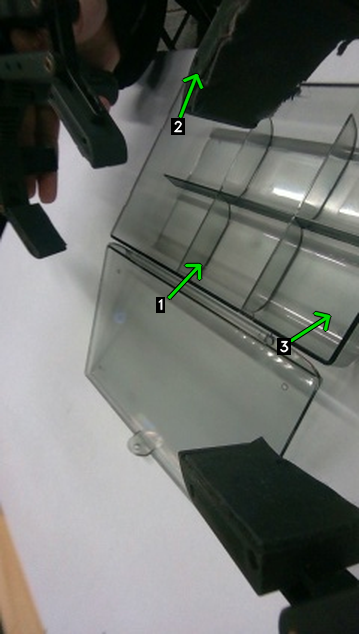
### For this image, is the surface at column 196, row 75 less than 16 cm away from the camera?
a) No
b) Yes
b

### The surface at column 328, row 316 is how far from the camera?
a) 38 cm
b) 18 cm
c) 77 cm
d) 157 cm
b

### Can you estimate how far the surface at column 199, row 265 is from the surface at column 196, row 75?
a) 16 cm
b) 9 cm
a

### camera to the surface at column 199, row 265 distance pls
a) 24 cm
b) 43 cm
a

